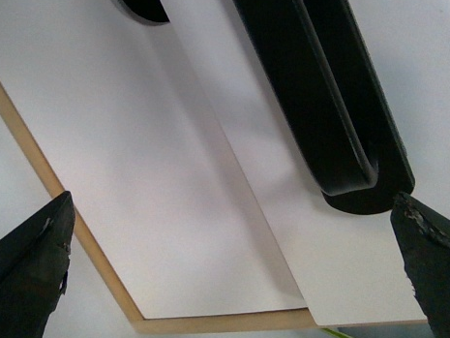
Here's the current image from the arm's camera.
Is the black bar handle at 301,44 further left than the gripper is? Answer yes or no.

No.

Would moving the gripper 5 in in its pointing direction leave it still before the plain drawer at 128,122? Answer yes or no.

No.

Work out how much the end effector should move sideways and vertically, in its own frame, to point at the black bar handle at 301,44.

Right 0.8 in / up 1.4 in.

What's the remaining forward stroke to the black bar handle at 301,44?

0.9 in.

